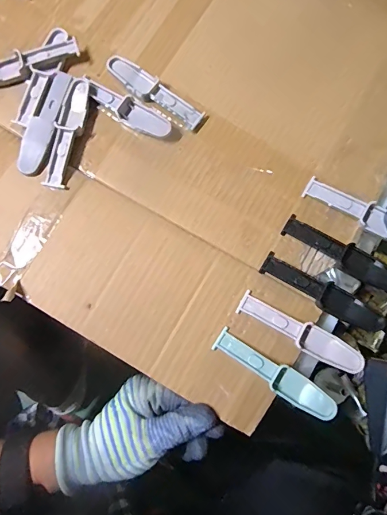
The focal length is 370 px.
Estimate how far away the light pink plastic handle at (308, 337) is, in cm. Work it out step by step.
Edges: (240, 299), (363, 369)
Physical span ≈ 11.3 cm
Apparent span = √((363 - 240)² + (369 - 299)²) = 142 px
Distance from the camera = focal length · physical span / apparent span = 370 · 11.3 / 142 = 29.4 cm
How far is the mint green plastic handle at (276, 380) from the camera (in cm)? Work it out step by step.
Edges: (217, 336), (336, 416)
Physical span ≈ 11.2 cm
Apparent span = √((336 - 217)² + (416 - 336)²) = 143 px
Distance from the camera = focal length · physical span / apparent span = 370 · 11.2 / 143 = 29.0 cm
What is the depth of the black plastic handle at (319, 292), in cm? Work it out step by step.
Edges: (265, 258), (384, 330)
Physical span ≈ 11.3 cm
Apparent span = √((384 - 265)² + (330 - 258)²) = 139 px
Distance from the camera = focal length · physical span / apparent span = 370 · 11.3 / 139 = 30.1 cm
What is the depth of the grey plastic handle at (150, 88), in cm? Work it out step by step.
Edges: (107, 61), (201, 125)
Physical span ≈ 10.7 cm
Apparent span = √((201 - 107)² + (125 - 61)²) = 114 px
Distance from the camera = focal length · physical span / apparent span = 370 · 10.7 / 114 = 34.7 cm
